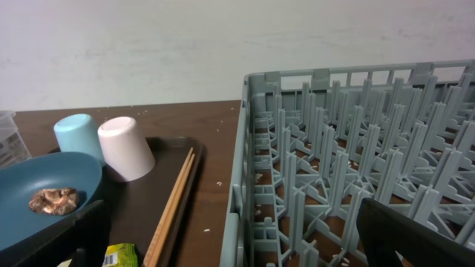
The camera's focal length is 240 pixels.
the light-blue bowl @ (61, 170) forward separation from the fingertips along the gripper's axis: 23.8 cm
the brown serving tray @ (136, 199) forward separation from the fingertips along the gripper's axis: 19.9 cm
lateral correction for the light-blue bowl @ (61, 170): left
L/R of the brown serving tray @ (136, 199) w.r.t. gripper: left
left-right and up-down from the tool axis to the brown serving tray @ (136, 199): left: 14.3 cm, down: 15.7 cm
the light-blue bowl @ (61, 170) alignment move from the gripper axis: left: 27.0 cm, down: 13.5 cm
